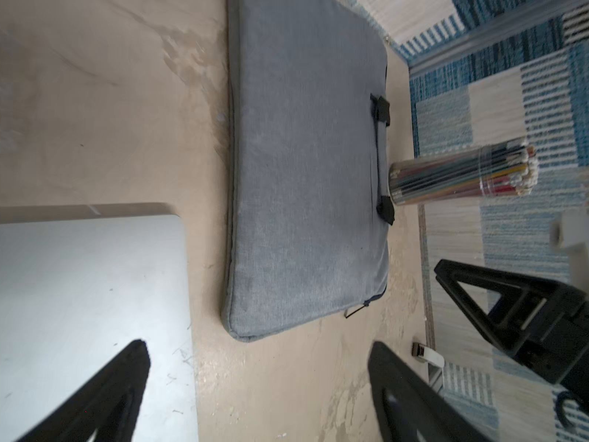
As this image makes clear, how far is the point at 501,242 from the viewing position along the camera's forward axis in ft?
2.06

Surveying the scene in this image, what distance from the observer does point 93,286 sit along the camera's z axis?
144 mm

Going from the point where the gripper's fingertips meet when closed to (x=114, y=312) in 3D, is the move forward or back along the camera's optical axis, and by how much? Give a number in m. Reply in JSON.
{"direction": "forward", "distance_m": 0.056}

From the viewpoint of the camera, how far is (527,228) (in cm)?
60.1

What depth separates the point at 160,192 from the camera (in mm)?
185

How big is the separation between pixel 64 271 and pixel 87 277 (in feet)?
0.04

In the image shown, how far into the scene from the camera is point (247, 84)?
8.36 inches

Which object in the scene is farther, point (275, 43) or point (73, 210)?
point (275, 43)

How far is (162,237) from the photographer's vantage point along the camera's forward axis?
0.18 meters

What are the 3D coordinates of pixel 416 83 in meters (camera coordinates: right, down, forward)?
(0.330, -0.359, 0.727)

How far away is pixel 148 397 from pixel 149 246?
3.95 inches

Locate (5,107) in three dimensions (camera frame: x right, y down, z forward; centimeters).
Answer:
(-17.0, -6.2, 12.2)

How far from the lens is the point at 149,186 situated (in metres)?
0.18

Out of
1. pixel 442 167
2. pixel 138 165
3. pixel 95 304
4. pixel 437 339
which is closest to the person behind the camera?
pixel 95 304

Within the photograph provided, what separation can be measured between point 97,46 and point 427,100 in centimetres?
76.8

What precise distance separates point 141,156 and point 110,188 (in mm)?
32

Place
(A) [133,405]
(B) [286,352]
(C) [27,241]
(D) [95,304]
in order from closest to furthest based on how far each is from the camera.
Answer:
(A) [133,405]
(C) [27,241]
(D) [95,304]
(B) [286,352]

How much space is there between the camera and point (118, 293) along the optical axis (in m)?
0.15

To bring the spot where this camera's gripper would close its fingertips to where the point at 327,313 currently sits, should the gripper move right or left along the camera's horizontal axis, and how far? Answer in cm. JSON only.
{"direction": "right", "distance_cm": 4.7}

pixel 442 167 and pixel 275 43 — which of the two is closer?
pixel 275 43

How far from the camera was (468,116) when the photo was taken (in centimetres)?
66.2

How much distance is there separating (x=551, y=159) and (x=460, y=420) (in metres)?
0.71

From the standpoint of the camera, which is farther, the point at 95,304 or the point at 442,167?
the point at 442,167

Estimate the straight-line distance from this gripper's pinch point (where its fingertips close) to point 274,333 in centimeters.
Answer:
14.8

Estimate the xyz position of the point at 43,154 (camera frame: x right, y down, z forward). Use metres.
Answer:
(-0.157, -0.039, 0.134)

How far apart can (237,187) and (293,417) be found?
24.4 cm

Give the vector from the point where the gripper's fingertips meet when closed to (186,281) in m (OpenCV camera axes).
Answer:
(-0.075, -0.003, 0.093)
